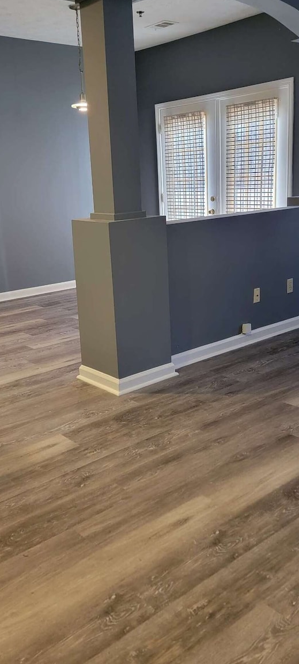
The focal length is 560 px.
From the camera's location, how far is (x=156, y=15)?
524 centimetres

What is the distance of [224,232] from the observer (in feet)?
13.1

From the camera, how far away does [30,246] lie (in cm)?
647

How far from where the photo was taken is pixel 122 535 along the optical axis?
7.05ft

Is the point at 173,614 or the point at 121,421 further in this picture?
the point at 121,421

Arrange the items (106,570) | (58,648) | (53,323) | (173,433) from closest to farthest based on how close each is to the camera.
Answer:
(58,648)
(106,570)
(173,433)
(53,323)

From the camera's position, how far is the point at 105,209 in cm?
332

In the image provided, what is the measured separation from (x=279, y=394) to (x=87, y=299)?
51.6 inches

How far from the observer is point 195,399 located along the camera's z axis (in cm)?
333

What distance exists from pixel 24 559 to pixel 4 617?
10.6 inches

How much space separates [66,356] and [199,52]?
12.9 ft

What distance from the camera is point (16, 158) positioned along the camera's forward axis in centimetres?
618

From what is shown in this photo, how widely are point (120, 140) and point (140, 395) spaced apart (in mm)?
1515

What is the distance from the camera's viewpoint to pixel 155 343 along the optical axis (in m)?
3.61

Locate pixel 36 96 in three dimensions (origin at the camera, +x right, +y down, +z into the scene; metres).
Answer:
(-1.28, -2.66, 6.22)

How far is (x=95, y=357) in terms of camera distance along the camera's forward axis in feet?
11.9

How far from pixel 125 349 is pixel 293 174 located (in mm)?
2969

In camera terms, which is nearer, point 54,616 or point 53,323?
point 54,616

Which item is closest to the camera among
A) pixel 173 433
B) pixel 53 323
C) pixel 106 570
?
pixel 106 570

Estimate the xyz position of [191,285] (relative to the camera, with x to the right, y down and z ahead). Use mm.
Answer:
(289, -322, 3857)

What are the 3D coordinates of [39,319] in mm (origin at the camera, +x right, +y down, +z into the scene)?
(-1064, -124, 5420)

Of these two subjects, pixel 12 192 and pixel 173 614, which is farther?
pixel 12 192

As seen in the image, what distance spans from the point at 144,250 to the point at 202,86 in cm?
359
